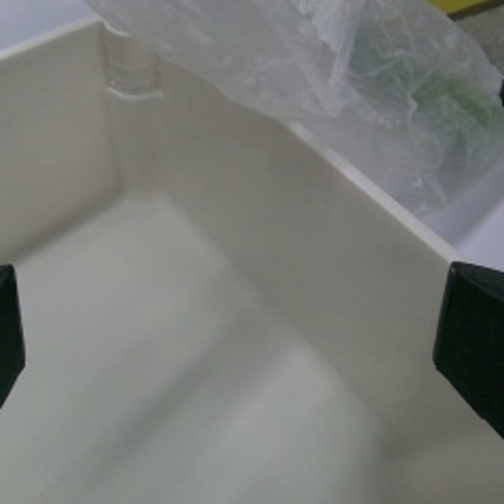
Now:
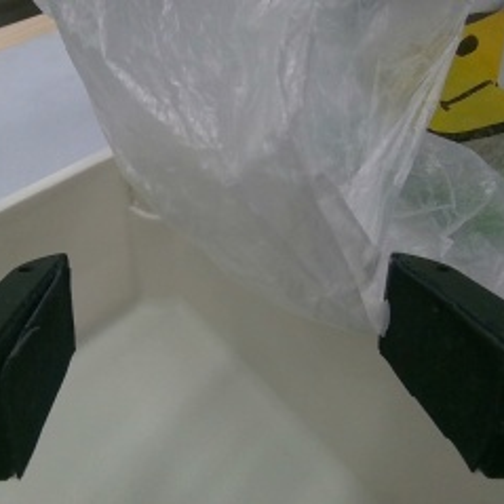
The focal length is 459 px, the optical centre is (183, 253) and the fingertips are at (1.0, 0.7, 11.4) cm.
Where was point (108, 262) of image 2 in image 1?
[86, 148]
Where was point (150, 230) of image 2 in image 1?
[131, 113]
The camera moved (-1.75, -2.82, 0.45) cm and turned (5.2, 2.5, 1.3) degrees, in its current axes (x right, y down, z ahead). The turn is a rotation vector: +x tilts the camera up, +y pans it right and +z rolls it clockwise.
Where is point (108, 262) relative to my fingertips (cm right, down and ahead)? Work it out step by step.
Same point in image 1: (86, 148)
Lens distortion: small
Corrected for the turn = (86, 148) rotated by (-5.2, -2.5, -1.3) degrees = (65, 193)
Disparity in y = 193 - 262 = -69 px
Pixels from centre = 193 - 253 = -60 px
Depth = (focal length * move down - pixels from centre * move ahead) / disparity = (459 * (-2.82) - (-60) * 0.45) / (-69) = (-1294.38 - (-27)) / (-69) = -1267.38 / (-69) = 18.4 cm
Right of the camera = (x - centre x) * depth / focal length = (108 - 183) * 18.4 / 459 = -3.0 cm
Down from the camera = (y - centre y) * depth / focal length = (262 - 253) * 18.4 / 459 = 0.4 cm
Offset = (right, down, depth) - fingertips = (-3.0, 0.4, 18.4) - (1.0, 0.7, 11.4) = (-4.0, -0.3, 7.0) cm
Between the fingers? no
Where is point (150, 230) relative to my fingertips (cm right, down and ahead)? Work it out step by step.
Same point in image 1: (131, 113)
Lens distortion: small
Corrected for the turn = (131, 113) rotated by (-5.2, -2.5, -1.3) degrees = (109, 158)
Disparity in y = 158 - 230 = -72 px
Pixels from centre = 158 - 253 = -95 px
Depth = (focal length * move down - pixels from centre * move ahead) / disparity = (459 * (-2.82) - (-95) * 0.45) / (-72) = (-1294.38 - (-42.75)) / (-72) = -1251.63 / (-72) = 17.4 cm
Right of the camera = (x - centre x) * depth / focal length = (150 - 183) * 17.4 / 459 = -1.3 cm
Down from the camera = (y - centre y) * depth / focal length = (230 - 253) * 17.4 / 459 = -0.9 cm
Offset = (right, down, depth) - fingertips = (-1.3, -0.9, 17.4) - (1.0, 0.7, 11.4) = (-2.3, -1.6, 6.0) cm
Between the fingers? no
